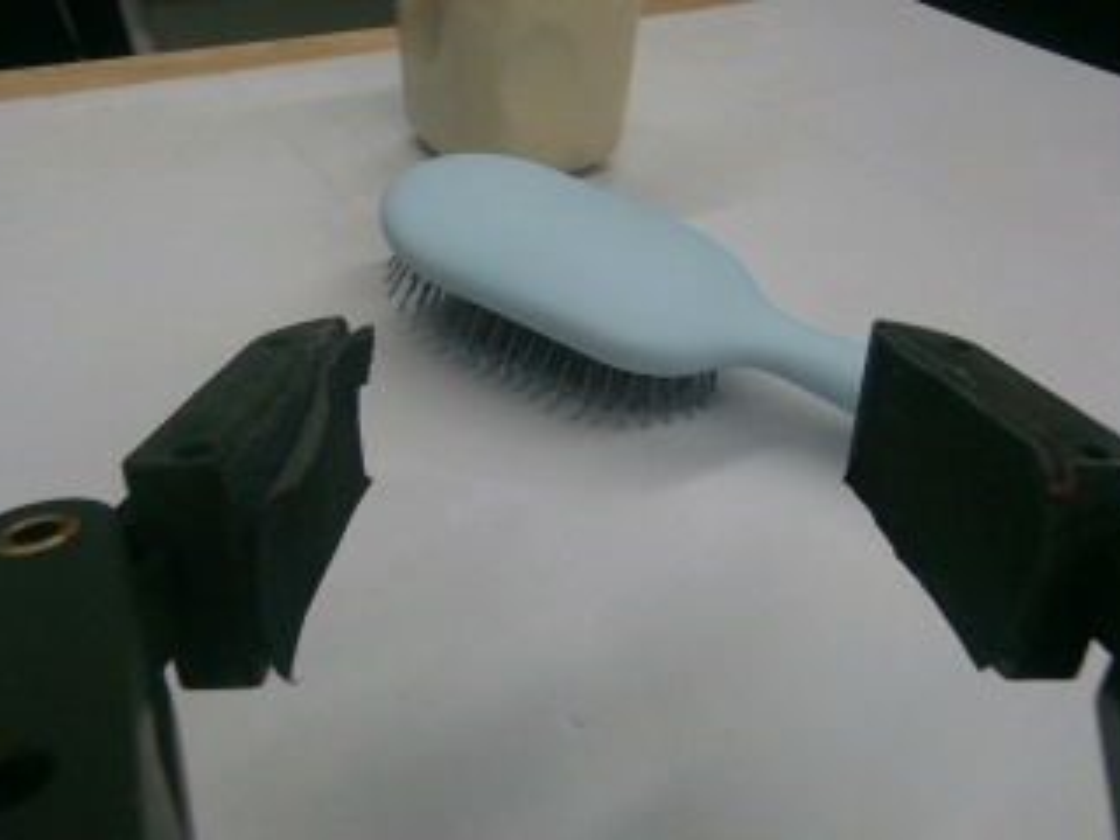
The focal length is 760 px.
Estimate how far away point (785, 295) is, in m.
0.28
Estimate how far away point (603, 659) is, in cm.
17.1
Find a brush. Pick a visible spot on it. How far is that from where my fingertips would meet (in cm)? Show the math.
Where the fingertips would meet: pixel (604, 387), depth: about 10.8 cm
Brush: pixel (589, 299), depth: about 20.6 cm
Ahead = object depth - fingertip depth = 20.6 - 10.8 = 9.8 cm
Right of the fingertips: about 0.0 cm
Down from the fingertips: about -2.8 cm
Straight-line distance = sqrt(ahead^2 + right^2 + down^2) = sqrt(9.8^2 + 0.0^2 + (-2.8)^2) = 10.2 cm
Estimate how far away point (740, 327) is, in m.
0.21
